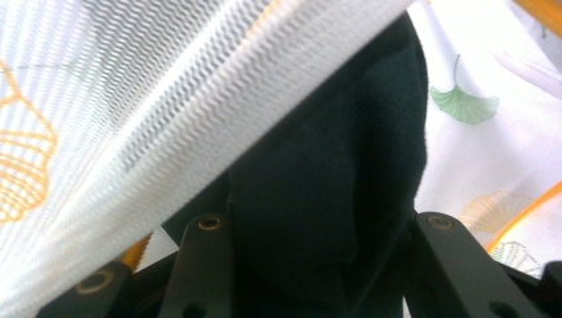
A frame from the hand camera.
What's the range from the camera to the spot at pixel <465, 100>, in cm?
21.7 cm
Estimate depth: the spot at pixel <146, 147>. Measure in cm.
6.4 cm
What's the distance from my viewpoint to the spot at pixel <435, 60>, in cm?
21.7 cm
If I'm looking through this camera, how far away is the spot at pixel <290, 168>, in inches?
2.5 in
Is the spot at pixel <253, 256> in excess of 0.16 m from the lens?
no
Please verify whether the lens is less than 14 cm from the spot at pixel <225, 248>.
yes
